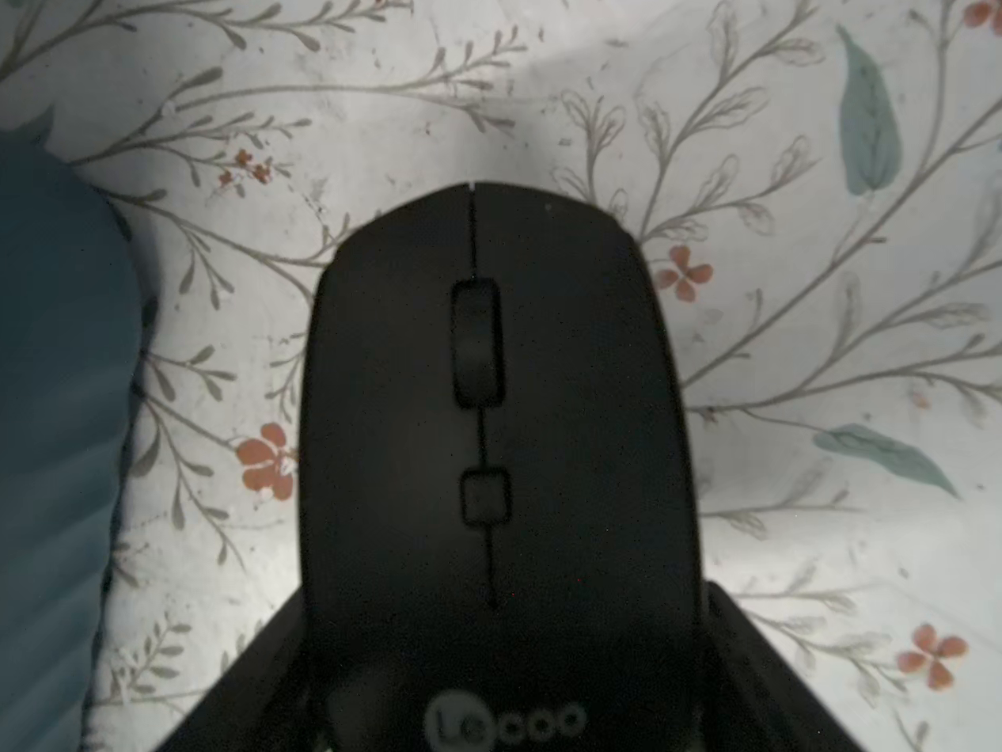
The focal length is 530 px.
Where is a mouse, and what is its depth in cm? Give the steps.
Pixel: (500, 518)
Opposite edges: (299, 489), (693, 485)
Size in pixels = sqrt((693 - 299)**2 + (489 - 485)**2) = 394 px
Actual size ~ 5.5 cm
Distance = focal length * actual size / size in pixels = 530 * 5.5 / 394 = 7.4 cm
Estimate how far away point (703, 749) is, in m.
0.086
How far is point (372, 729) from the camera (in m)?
0.070
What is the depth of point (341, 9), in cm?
12.4
